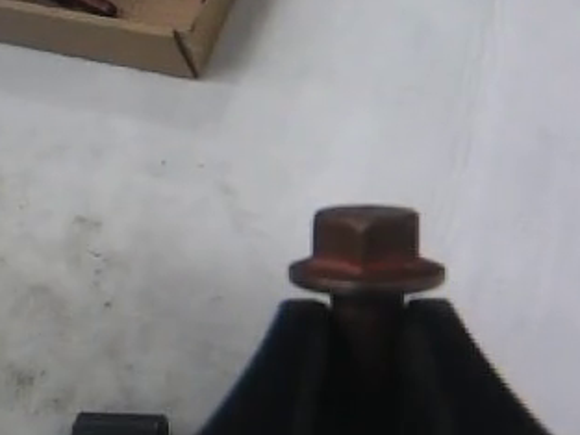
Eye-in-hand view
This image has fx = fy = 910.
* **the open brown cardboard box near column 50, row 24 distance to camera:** 45.0 cm
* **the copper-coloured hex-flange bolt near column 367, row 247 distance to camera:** 11.3 cm
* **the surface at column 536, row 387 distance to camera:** 36.4 cm
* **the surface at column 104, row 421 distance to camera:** 37.7 cm
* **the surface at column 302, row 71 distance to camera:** 44.9 cm
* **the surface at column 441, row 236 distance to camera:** 39.9 cm
